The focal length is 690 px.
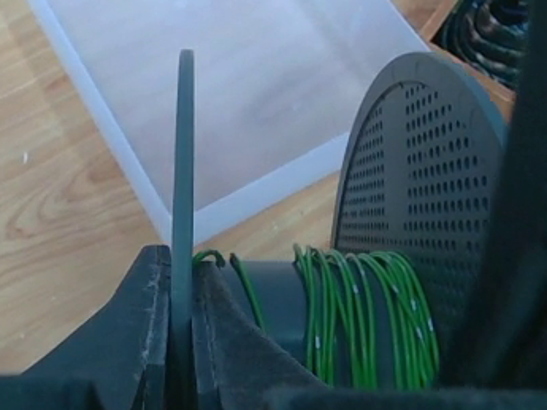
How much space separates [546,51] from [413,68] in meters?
0.12

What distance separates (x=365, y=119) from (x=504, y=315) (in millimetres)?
146

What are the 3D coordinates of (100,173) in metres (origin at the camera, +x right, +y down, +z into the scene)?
(-0.101, -0.018, 0.389)

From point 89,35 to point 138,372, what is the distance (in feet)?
1.23

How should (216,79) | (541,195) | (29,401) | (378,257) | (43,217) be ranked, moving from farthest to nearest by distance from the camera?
(216,79) > (43,217) > (378,257) > (541,195) > (29,401)

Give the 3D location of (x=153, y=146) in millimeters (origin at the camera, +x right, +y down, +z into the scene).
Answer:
(-72, -35, 399)

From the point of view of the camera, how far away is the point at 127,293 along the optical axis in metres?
0.11

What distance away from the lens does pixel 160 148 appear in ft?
1.31

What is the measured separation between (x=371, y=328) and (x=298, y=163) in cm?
21.4

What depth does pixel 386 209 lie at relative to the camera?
0.665 ft

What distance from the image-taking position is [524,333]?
79 mm

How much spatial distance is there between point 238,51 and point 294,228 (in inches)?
4.73

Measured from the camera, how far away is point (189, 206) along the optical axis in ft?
0.42

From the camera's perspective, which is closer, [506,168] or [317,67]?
[506,168]

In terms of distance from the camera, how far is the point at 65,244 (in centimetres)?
37.1

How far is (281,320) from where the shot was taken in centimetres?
17.1

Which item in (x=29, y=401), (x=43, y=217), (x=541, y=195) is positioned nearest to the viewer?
(x=29, y=401)

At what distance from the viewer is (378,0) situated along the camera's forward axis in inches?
15.51

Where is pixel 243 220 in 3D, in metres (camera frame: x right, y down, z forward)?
(-0.018, 0.009, 0.387)

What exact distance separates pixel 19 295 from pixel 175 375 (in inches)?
11.10

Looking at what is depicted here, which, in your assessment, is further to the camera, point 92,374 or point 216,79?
point 216,79

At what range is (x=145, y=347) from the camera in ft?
0.30

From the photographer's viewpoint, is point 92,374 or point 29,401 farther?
point 92,374
